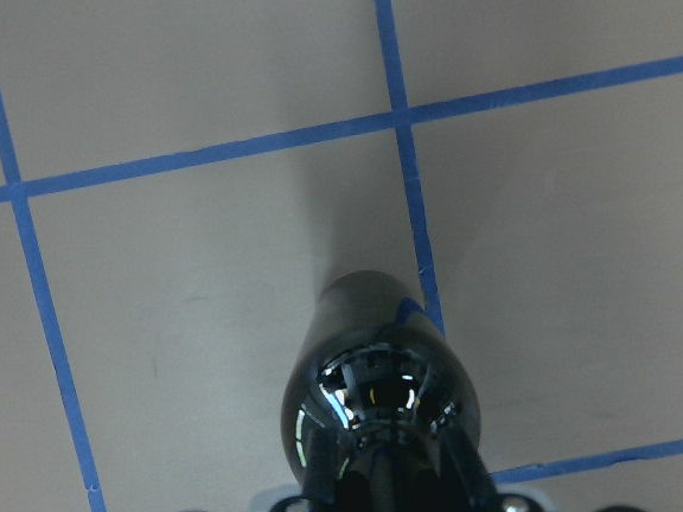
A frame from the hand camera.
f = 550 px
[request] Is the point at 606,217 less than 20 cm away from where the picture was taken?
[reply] nope
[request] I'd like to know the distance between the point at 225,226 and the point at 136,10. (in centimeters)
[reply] Roughly 13.7 cm in a straight line.
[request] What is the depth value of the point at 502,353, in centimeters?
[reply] The point at 502,353 sits about 34.9 cm away.
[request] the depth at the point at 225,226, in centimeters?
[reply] 34.2 cm from the camera.
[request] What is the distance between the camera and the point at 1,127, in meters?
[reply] Its depth is about 0.336 m.
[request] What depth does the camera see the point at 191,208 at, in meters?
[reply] 0.341 m from the camera.
